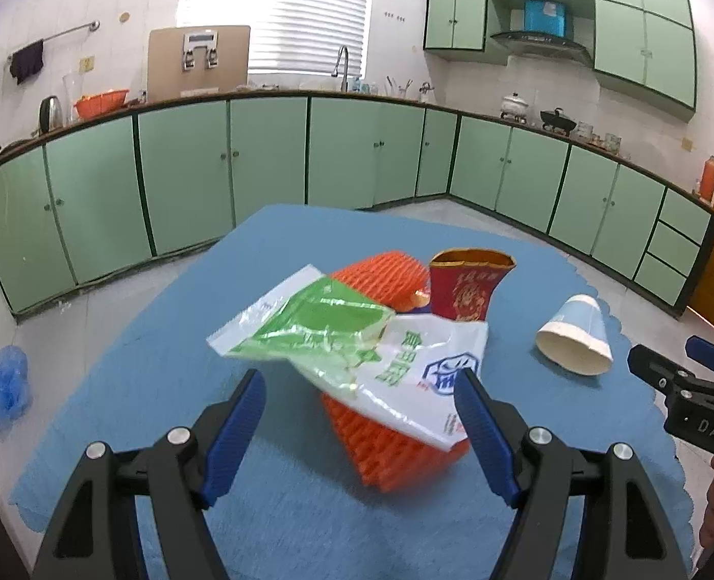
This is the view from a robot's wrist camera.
(1) Looking at this photo, what's the depth of the white-and-green wrapper seen at (359, 354), in cm?
Solution: From the look of it, the white-and-green wrapper seen at (359, 354) is 20.4 cm from the camera.
(2) Looking at this photo, what's the depth of pixel (235, 539), in cm?
Solution: From the look of it, pixel (235, 539) is 12.5 cm from the camera.
(3) Looking at this photo, what's the depth of pixel (192, 422), in cm?
Solution: From the look of it, pixel (192, 422) is 18.9 cm from the camera.
(4) Looking at this photo, what's the depth of pixel (549, 198), in cm?
Solution: From the look of it, pixel (549, 198) is 185.7 cm from the camera.
(5) Looking at this photo, what's the depth of pixel (118, 205), in cm?
Solution: From the look of it, pixel (118, 205) is 105.0 cm from the camera.
(6) Looking at this photo, what's the depth of pixel (166, 223), in cm?
Solution: From the look of it, pixel (166, 223) is 125.7 cm from the camera.
(7) does pixel (312, 69) sit further than 93 cm away from the lens
Yes or no?
Solution: yes
